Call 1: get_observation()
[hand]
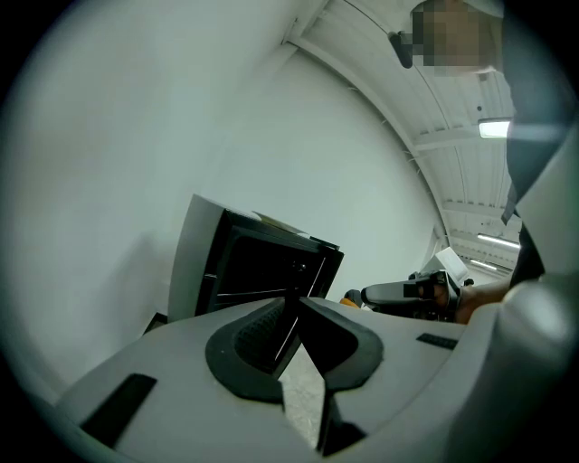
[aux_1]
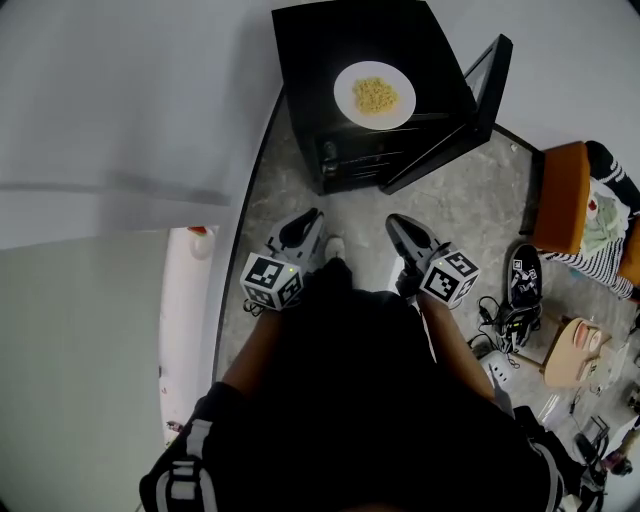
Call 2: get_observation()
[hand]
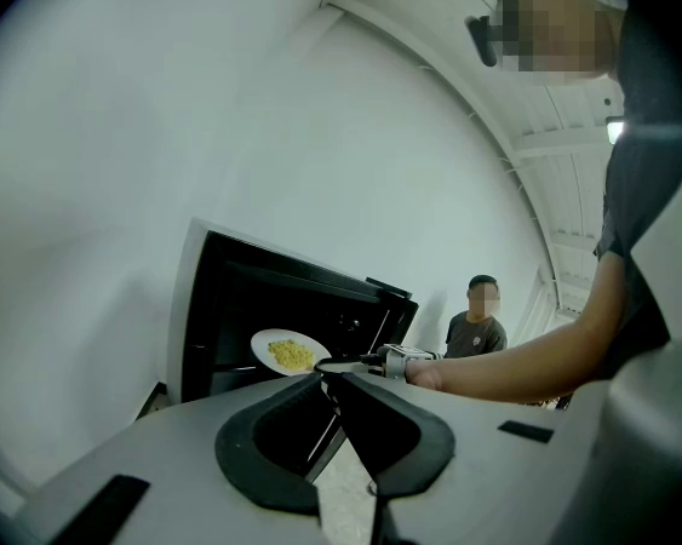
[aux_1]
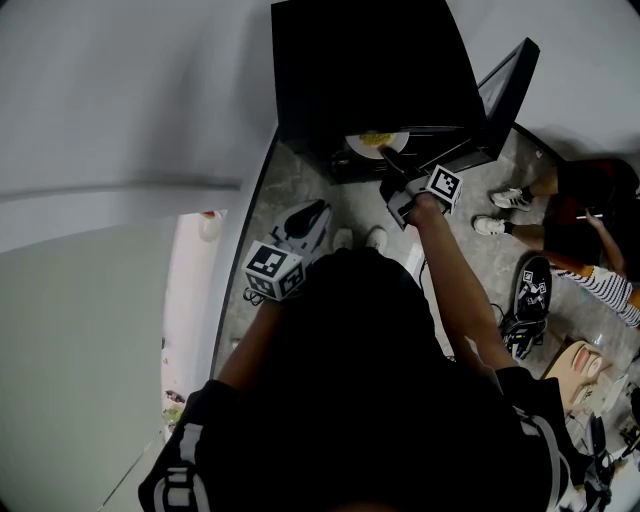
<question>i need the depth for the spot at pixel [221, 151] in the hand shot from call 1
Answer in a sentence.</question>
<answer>The distance between the lens and the spot at pixel [221, 151] in the hand shot from call 1 is 79.1 centimetres.</answer>
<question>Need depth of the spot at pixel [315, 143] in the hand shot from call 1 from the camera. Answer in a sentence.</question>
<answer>From where the picture was taken, the spot at pixel [315, 143] in the hand shot from call 1 is about 102.4 centimetres away.</answer>
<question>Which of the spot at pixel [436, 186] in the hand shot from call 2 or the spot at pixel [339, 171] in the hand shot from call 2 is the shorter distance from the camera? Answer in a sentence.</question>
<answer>Of the spot at pixel [436, 186] in the hand shot from call 2 and the spot at pixel [339, 171] in the hand shot from call 2, nearest the camera position is the spot at pixel [339, 171] in the hand shot from call 2.</answer>
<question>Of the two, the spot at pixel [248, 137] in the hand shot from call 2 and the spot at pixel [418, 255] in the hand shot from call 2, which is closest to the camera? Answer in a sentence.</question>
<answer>Between the spot at pixel [248, 137] in the hand shot from call 2 and the spot at pixel [418, 255] in the hand shot from call 2, the one that comes first in depth is the spot at pixel [248, 137] in the hand shot from call 2.</answer>
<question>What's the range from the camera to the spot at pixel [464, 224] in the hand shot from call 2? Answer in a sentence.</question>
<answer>Along the camera's viewing axis, the spot at pixel [464, 224] in the hand shot from call 2 is 129.1 centimetres out.</answer>
